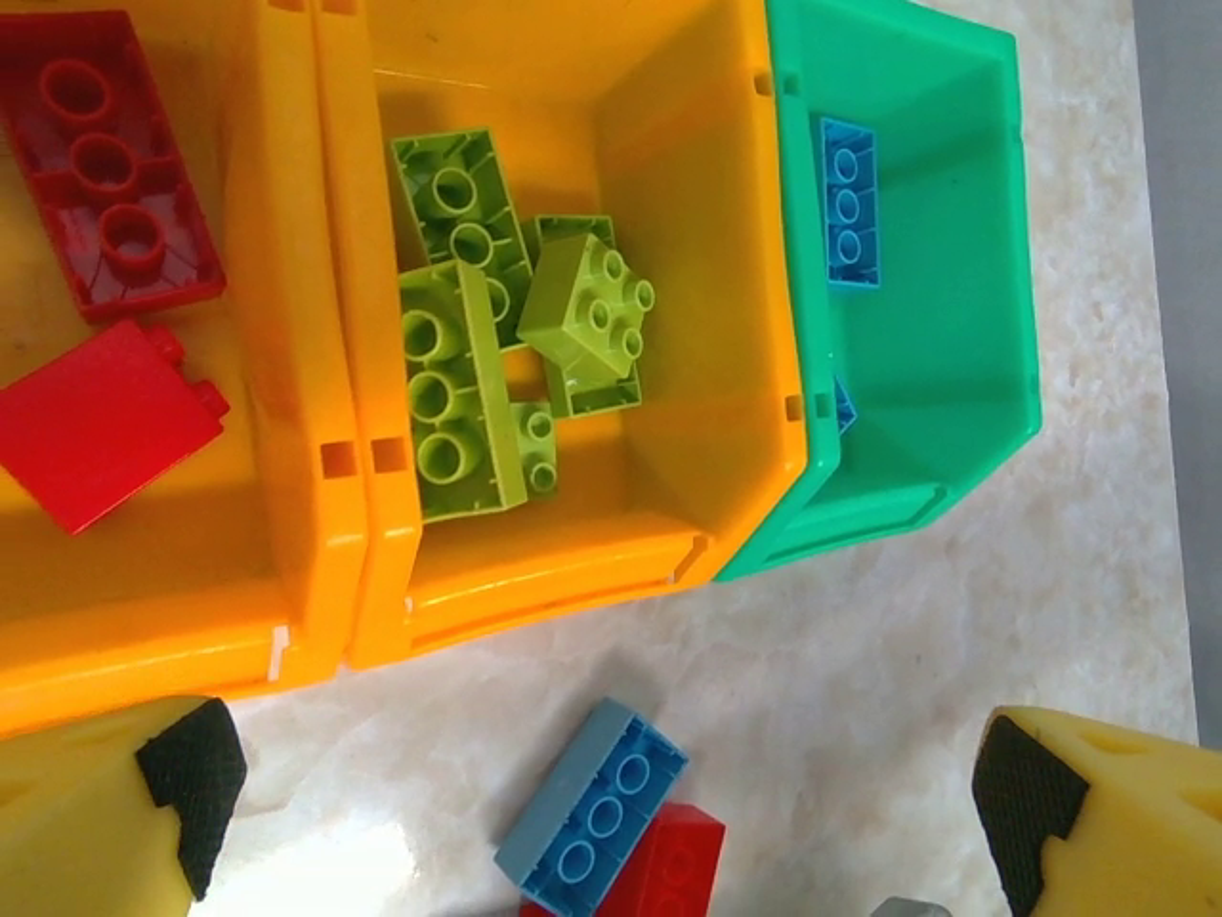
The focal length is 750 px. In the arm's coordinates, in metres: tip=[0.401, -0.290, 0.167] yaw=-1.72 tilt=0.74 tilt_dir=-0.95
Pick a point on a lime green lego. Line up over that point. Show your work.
Lime green lego: at (468, 467)
Going straight down, the gripper lands at: (379, 625)
Offset right in the image ~ 0.026 m
Offset up in the image ~ 0.037 m
Image right, in the arm's axes = (cos(yaw), sin(yaw)) = (cos(-1.72), sin(-1.72)) = (-0.149, -0.989)
Image up, in the arm's axes = (-sin(yaw), cos(yaw)) = (0.989, -0.149)
Move = offset right * image right + offset up * image up = 0.026 * (-0.149, -0.989) + 0.037 * (0.989, -0.149) = (0.033, -0.031) m
Goal = tip + move = (0.401, -0.290) + (0.033, -0.031) = (0.434, -0.321) m
Length of the move = sqrt(0.033**2 + (-0.031)**2) = 0.045 m
Lined up already (within 0.02 m)? 0.045 >= 0.02, so no
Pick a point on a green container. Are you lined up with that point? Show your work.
Green container: at (936, 358)
Going straight down, the gripper lands at: (379, 625)
Offset right in the image ~ 0.219 m
Offset up in the image ~ 0.084 m
Image right, in the arm's axes = (cos(yaw), sin(yaw)) = (cos(-1.72), sin(-1.72)) = (-0.149, -0.989)
Image up, in the arm's axes = (-sin(yaw), cos(yaw)) = (0.989, -0.149)
Move = offset right * image right + offset up * image up = 0.219 * (-0.149, -0.989) + 0.084 * (0.989, -0.149) = (0.050, -0.229) m
Goal = tip + move = (0.401, -0.290) + (0.050, -0.229) = (0.451, -0.519) m
Length of the move = sqrt(0.050**2 + (-0.229)**2) = 0.234 m
Lined up (within 0.02 m)? 0.234 >= 0.02, so no
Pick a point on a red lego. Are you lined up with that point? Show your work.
Red lego: at (107, 415)
Going straight down, the gripper lands at: (379, 625)
Offset right in the image ~ -0.054 m
Offset up in the image ~ 0.047 m
Image right, in the arm's axes = (cos(yaw), sin(yaw)) = (cos(-1.72), sin(-1.72)) = (-0.149, -0.989)
Image up, in the arm's axes = (-sin(yaw), cos(yaw)) = (0.989, -0.149)
Move = offset right * image right + offset up * image up = -0.054 * (-0.149, -0.989) + 0.047 * (0.989, -0.149) = (0.055, 0.046) m
Goal = tip + move = (0.401, -0.290) + (0.055, 0.046) = (0.456, -0.244) m
Length of the move = sqrt(0.055**2 + 0.046**2) = 0.072 m
Lined up (within 0.02 m)? 0.072 >= 0.02, so no
